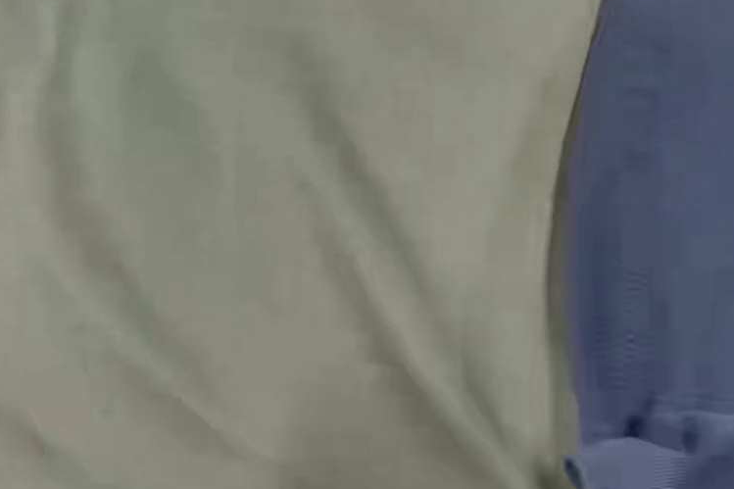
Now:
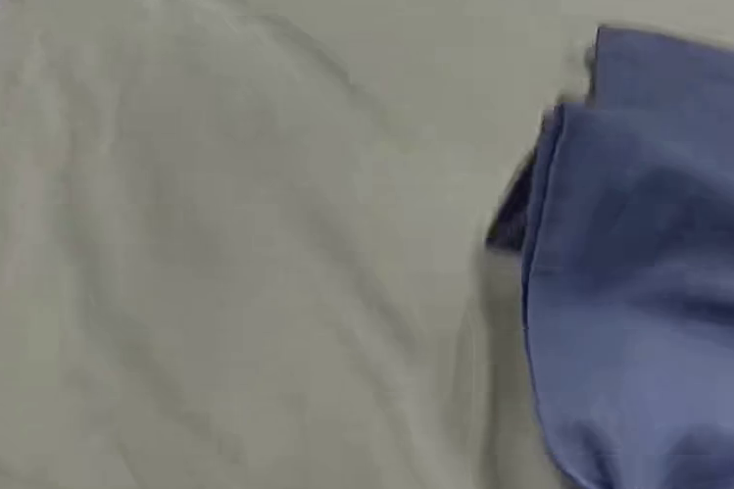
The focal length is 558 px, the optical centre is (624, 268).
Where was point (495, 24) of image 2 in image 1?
out of view
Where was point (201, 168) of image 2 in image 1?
[195, 55]
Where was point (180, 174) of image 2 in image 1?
[173, 65]
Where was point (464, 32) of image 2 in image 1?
out of view
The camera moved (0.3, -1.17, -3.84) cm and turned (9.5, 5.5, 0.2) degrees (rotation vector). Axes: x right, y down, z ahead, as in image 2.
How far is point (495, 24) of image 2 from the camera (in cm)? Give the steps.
Same point in image 1: out of view, so can't triangulate
Depth ~ 28.8 cm
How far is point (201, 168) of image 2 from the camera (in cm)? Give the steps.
Same point in image 1: (195, 55)
Lens distortion: too large to triangulate
Depth ~ 20.3 cm
